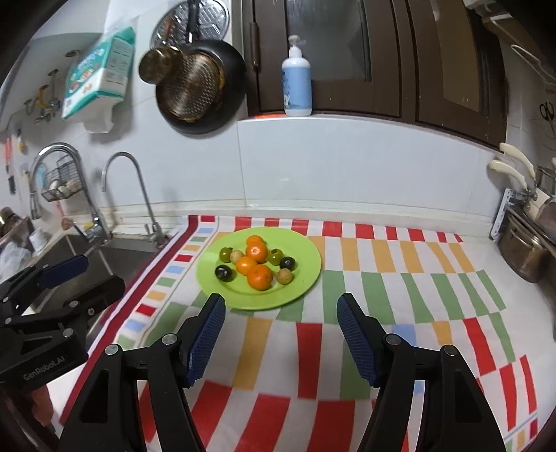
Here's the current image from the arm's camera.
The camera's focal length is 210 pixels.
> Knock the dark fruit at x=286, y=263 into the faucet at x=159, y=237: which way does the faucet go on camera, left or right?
left
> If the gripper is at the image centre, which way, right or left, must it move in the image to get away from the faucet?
right
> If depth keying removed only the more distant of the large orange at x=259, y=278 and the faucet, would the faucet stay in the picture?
no
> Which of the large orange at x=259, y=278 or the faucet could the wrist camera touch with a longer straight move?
the faucet
